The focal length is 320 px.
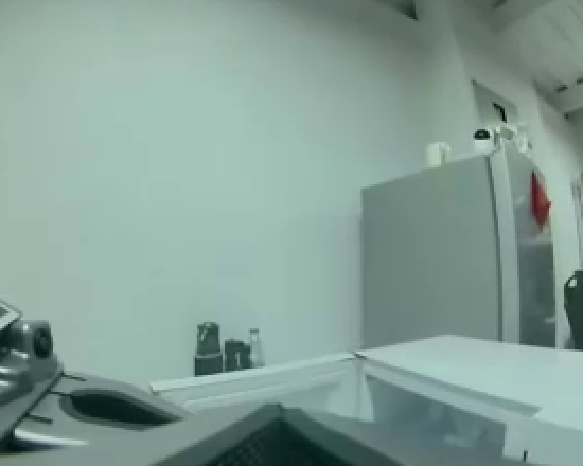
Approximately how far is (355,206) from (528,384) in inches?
39.96

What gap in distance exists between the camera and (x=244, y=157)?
112.6cm

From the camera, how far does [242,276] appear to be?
41.82 inches

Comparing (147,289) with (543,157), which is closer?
(147,289)

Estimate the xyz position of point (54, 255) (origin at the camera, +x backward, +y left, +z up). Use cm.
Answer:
(-82.9, 71.4, -6.4)

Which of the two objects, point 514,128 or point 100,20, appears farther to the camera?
point 514,128

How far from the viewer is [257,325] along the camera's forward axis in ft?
3.471

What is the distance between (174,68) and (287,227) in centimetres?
72.0

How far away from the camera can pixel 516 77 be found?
175.1 centimetres

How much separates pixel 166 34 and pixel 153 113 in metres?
0.349

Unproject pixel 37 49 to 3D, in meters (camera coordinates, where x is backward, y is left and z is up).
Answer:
(-0.862, 0.892, 0.656)

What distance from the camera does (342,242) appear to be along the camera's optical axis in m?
1.244

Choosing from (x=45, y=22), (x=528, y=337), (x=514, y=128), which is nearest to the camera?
(x=528, y=337)

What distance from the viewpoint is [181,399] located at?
1.229 ft

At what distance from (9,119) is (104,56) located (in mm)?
395

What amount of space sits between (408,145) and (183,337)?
1295mm

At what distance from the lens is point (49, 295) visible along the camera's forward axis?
0.808m

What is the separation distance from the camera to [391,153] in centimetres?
142.4

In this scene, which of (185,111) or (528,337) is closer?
(528,337)

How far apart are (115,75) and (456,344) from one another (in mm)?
1281

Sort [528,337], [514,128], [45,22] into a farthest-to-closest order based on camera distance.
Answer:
1. [514,128]
2. [45,22]
3. [528,337]

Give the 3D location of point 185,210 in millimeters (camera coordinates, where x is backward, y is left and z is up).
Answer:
(-1015, 346, 74)

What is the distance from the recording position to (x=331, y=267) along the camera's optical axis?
1.207 meters
